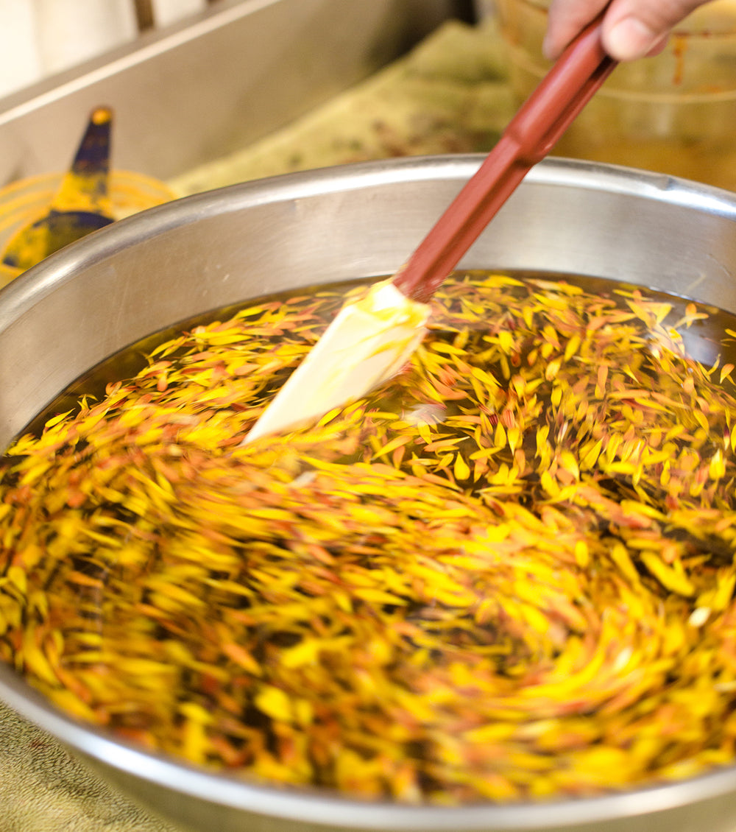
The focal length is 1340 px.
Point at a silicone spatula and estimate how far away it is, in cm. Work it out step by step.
Location: (441, 250)
Opposite edges: (251, 440), (600, 18)
Size in the image = √((600 - 251)² + (440 - 18)²) = 548 px
Physical size ≈ 20.2 cm
Depth = focal length · physical size / size in the image = 1340 · 20.2 / 548 = 49.4 cm
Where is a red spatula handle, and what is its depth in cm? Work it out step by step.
Location: (508, 162)
Opposite edges: (405, 294), (600, 18)
Size in the image = √((600 - 405)² + (294 - 18)²) = 338 px
Physical size ≈ 12.4 cm
Depth = focal length · physical size / size in the image = 1340 · 12.4 / 338 = 49.2 cm
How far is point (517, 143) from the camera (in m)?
0.487
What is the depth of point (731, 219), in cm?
53.6
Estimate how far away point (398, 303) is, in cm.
49.8
